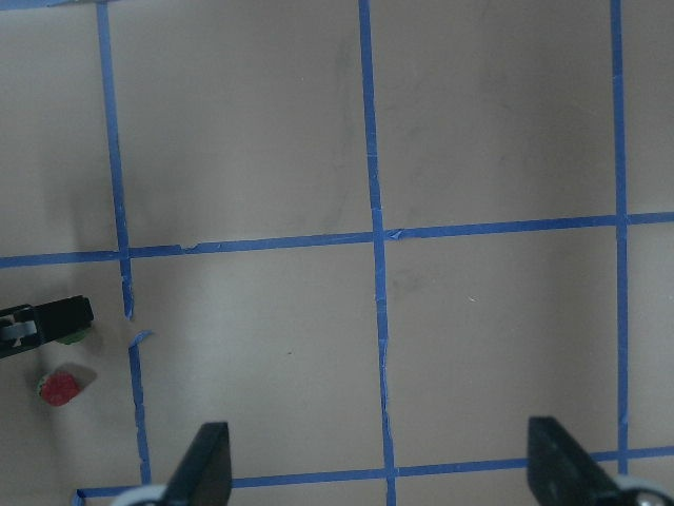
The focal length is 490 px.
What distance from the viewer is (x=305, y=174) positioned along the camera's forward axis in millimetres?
463

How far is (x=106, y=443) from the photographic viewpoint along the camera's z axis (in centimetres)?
48.2

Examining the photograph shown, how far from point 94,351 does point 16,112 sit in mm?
236

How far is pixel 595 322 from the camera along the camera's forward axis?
1.577ft

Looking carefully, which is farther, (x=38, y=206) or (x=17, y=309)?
(x=38, y=206)

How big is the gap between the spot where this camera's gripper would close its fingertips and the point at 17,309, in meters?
0.290

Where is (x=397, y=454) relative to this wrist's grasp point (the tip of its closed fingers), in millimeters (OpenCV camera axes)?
(47, 143, 329)

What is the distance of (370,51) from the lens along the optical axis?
1.489 ft

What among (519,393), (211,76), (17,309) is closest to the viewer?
(17,309)

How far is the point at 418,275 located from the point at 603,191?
195 mm

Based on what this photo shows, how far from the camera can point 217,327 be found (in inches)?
18.68

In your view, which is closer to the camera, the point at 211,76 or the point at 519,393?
the point at 211,76

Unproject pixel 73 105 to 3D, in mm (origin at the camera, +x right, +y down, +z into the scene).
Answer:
(-247, -138, 453)

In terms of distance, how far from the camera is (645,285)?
1.568 feet

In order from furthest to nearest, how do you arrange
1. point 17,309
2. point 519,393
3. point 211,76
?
1. point 519,393
2. point 211,76
3. point 17,309

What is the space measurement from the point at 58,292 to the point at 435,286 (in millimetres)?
363

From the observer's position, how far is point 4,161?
457 millimetres

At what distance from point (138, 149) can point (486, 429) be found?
17.08 inches

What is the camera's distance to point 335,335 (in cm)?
47.8

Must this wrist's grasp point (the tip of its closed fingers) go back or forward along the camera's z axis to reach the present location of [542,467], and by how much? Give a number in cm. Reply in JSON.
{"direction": "back", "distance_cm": 2.6}

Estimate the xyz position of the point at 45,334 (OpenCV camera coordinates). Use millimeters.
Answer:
(-209, 57, 348)

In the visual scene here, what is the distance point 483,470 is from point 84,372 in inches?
16.05

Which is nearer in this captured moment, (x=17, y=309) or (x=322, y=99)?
(x=17, y=309)

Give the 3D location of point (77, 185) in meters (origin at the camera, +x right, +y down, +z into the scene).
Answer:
(-0.246, -0.066, 0.460)

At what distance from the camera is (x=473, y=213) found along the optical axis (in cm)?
46.9

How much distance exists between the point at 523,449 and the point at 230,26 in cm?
49.8

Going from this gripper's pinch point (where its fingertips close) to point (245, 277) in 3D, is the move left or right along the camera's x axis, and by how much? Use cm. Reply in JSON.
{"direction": "left", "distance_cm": 10.1}
